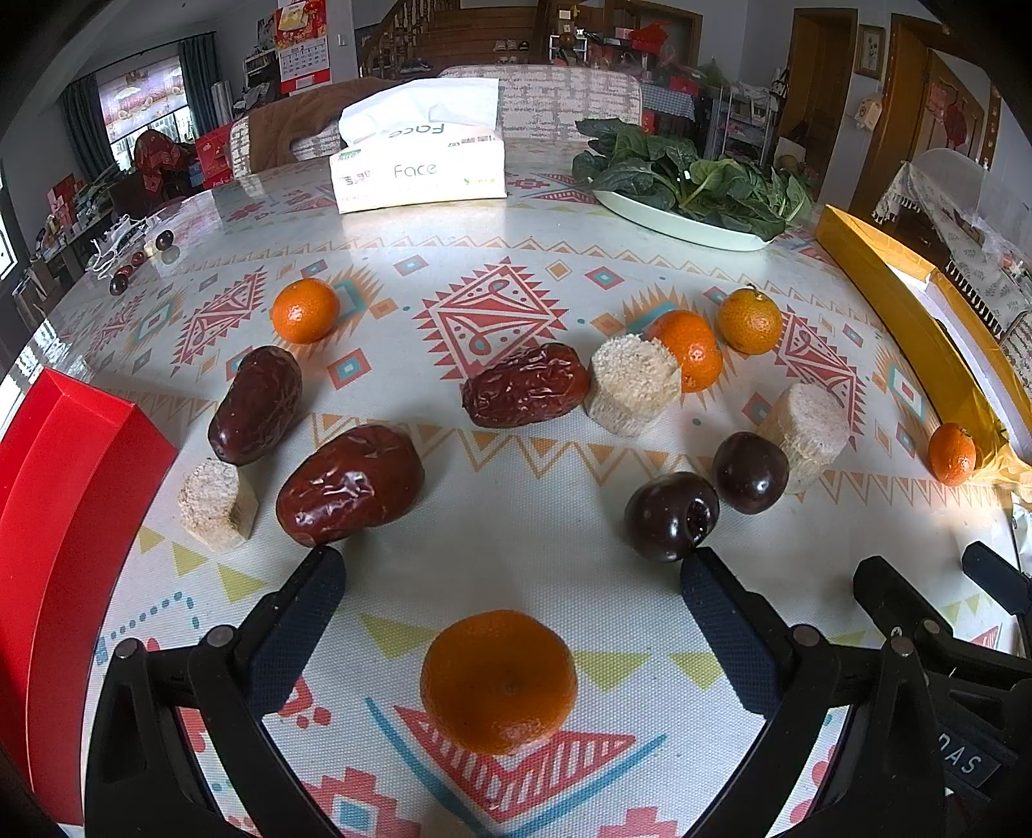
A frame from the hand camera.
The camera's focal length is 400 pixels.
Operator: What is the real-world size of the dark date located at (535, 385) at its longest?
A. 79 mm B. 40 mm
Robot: B. 40 mm
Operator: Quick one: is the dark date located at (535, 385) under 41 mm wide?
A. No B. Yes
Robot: B. Yes
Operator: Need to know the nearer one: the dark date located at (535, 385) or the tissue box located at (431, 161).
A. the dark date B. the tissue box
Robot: A. the dark date
